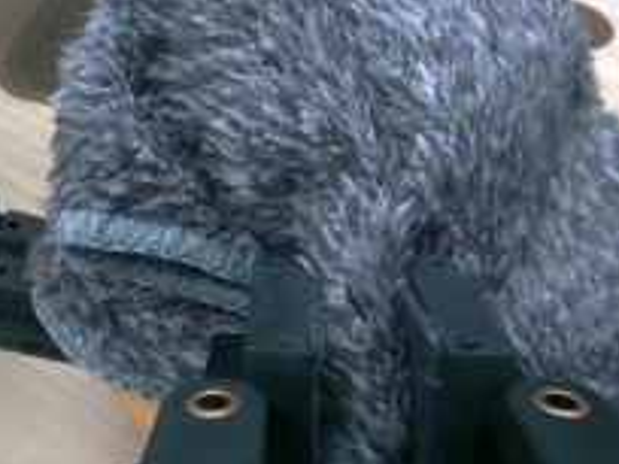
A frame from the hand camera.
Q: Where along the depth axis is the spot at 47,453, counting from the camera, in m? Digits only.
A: 0.220
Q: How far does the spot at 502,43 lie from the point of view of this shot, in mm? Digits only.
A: 113
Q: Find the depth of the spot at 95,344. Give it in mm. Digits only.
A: 102
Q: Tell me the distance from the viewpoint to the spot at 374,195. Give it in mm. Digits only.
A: 95
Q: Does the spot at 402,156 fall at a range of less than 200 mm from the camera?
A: yes
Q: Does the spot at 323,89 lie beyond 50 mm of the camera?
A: yes
